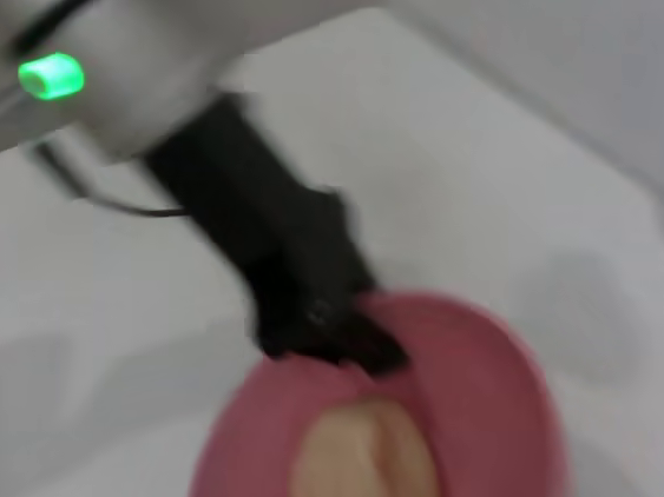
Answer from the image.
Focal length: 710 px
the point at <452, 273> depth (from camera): 0.434 meters
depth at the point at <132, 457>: 0.380 meters
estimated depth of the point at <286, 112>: 0.590 meters
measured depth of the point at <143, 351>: 0.433 meters
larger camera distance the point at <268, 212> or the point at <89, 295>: the point at <89, 295>
